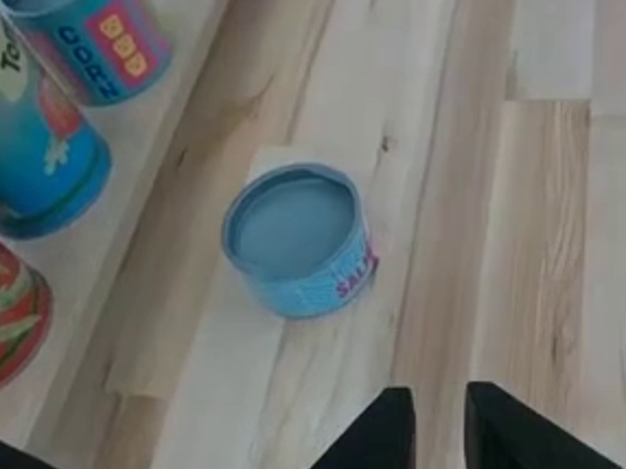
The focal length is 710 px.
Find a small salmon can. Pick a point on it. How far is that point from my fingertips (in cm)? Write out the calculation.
Where the fingertips would meet: at (435, 416), depth ≈ 11.0 cm
Small salmon can: at (298, 244), depth ≈ 32.2 cm
Ahead = object depth - fingertip depth = 32.2 - 11.0 = 21.2 cm
Right of the fingertips ≈ -4.2 cm
Down from the fingertips ≈ -4.1 cm
Distance = √(ahead² + right² + down²) = √(21.2² + (-4.2)² + (-4.1)²) = 22.0 cm
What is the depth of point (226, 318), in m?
0.340
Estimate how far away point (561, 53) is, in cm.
38.0
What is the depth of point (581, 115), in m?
0.356
